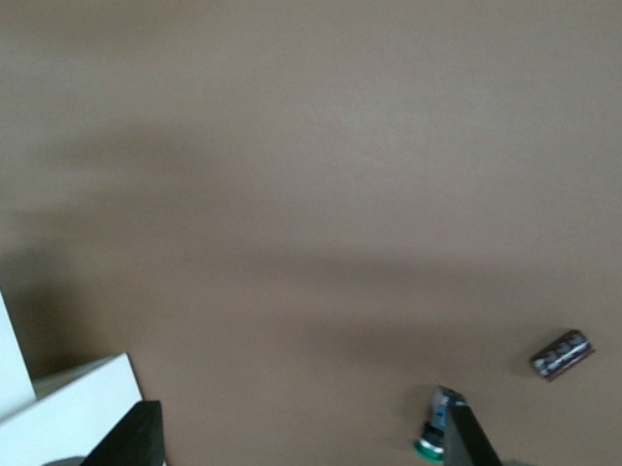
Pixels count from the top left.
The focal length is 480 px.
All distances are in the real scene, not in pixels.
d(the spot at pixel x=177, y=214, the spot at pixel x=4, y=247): 24.2 centimeters.
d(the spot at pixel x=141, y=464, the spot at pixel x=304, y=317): 44.5 centimeters.
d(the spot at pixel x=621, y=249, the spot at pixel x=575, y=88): 18.1 centimeters.
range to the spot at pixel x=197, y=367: 60.9 centimeters.
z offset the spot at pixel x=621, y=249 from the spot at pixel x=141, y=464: 36.8 centimeters.
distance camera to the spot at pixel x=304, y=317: 57.7 centimeters.
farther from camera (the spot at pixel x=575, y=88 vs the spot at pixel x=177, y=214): The spot at pixel x=177, y=214.
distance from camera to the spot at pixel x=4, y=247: 64.0 centimeters.
